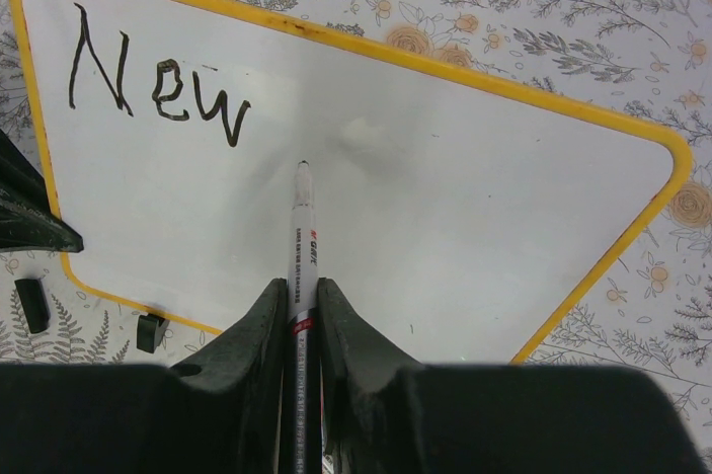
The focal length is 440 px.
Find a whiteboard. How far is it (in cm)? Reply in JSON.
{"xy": [489, 194], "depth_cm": 19.6}
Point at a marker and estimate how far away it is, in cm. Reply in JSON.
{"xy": [302, 403], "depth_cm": 10.4}
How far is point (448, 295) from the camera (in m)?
0.23
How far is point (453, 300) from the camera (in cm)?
23.5
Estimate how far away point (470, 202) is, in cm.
20.1
